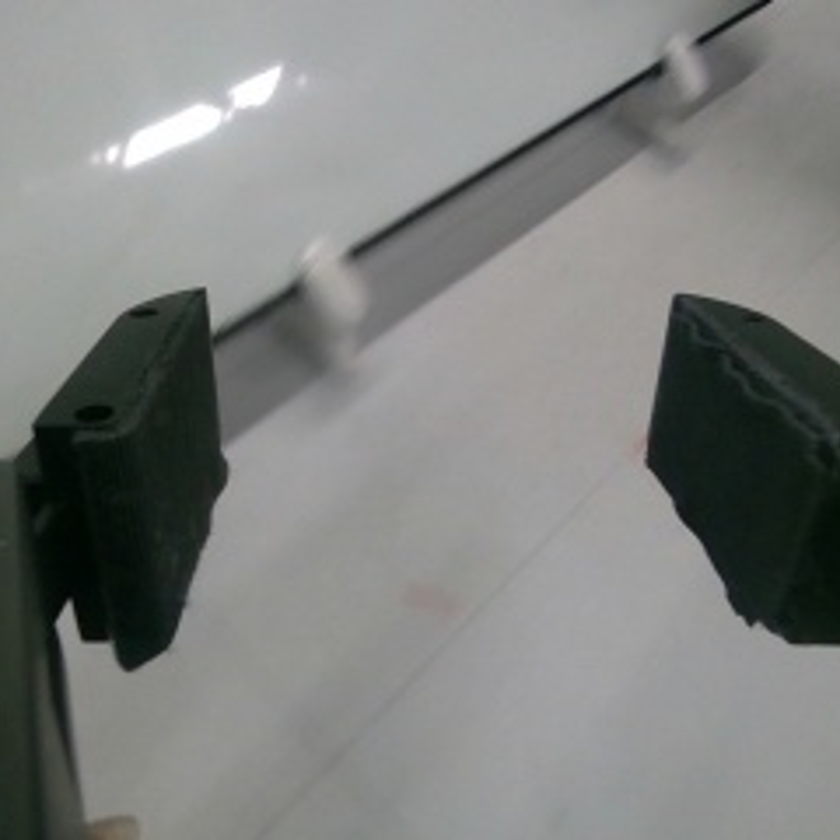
how wide would u say the white clip at pixel 334,281 is
0.017 metres
Looking at this photo, what's the depth of the white clip at pixel 334,281?
1) 0.355 metres
2) 0.190 metres
2) 0.190 metres
